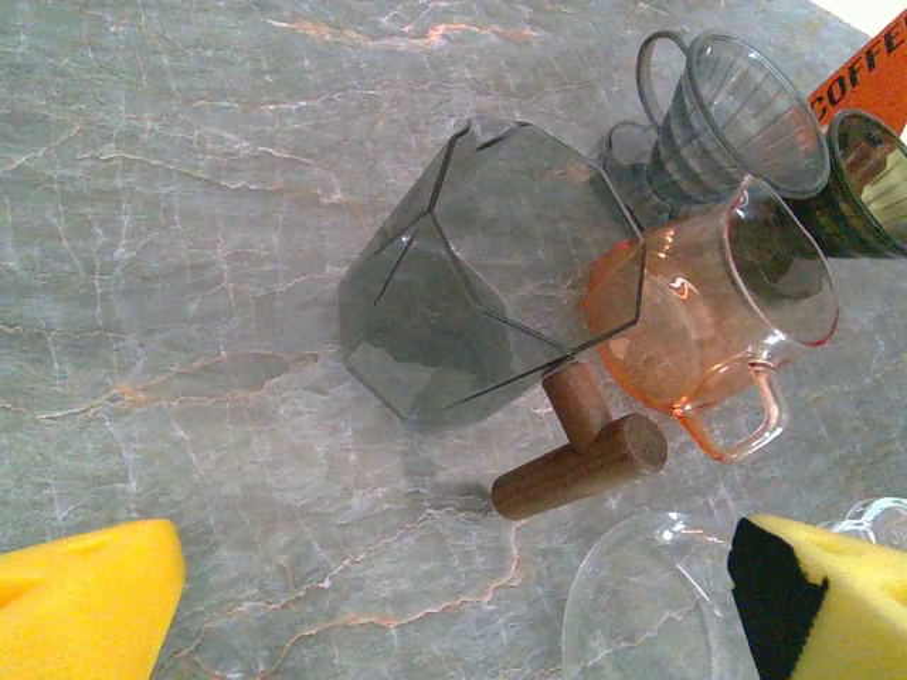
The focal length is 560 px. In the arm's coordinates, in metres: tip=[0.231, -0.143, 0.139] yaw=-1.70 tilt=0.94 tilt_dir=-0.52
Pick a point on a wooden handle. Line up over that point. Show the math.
Wooden handle: pixel (628, 449)
Going straight down, the gripper lands at: (290, 561)
Offset right in the image ≈ 0.077 m
Offset up in the image ≈ 0.030 m
Image right, in the arm's axes = (cos(yaw), sin(yaw)) = (cos(-1.70), sin(-1.70)) = (-0.129, -0.992)
Image up, in the arm's axes = (-sin(yaw), cos(yaw)) = (0.992, -0.129)
Move = offset right × image right + offset up × image up = 0.077 × (-0.129, -0.992) + 0.030 × (0.992, -0.129) = (0.020, -0.080) m
New position = tip + move = (0.231, -0.143) + (0.020, -0.080) = (0.251, -0.223) m
Length of the move = √(0.020² + (-0.080)²) = 0.082 m
Lined up before the move (within 0.02 m)? 0.082 ≥ 0.02, so no
